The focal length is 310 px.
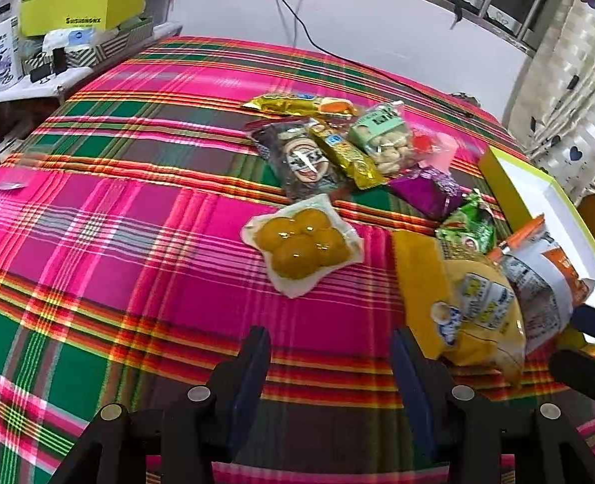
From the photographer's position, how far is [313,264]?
186mm

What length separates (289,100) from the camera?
30.3 centimetres

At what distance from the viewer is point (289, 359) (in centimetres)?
15.6

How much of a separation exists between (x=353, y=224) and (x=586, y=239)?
0.343m

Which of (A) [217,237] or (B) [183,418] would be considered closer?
(B) [183,418]

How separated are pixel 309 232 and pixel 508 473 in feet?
0.686

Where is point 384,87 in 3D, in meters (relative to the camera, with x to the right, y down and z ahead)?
(0.146, -0.274, 0.477)

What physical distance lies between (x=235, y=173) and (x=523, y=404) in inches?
11.19

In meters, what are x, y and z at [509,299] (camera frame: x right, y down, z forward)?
(0.121, 0.032, 0.145)

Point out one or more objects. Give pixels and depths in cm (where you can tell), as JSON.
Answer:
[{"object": "yellow chip bag", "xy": [470, 305], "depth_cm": 15.0}, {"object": "lime-rimmed white box", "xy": [554, 210], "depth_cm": 34.0}, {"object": "lime box", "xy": [79, 10]}, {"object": "dark packet", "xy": [302, 163], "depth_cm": 24.9}, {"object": "cable", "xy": [294, 13]}, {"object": "orange-and-white bag", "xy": [539, 285], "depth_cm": 16.8}]

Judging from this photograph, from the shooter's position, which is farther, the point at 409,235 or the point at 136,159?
the point at 136,159

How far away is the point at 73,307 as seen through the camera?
0.480ft

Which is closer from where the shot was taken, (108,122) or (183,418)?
(183,418)

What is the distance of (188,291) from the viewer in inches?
6.72

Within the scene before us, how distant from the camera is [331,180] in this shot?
25.4cm

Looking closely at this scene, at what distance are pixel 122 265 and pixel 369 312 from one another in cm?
15.9

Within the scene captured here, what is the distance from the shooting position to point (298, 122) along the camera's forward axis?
10.00 inches

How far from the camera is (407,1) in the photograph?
0.575 metres
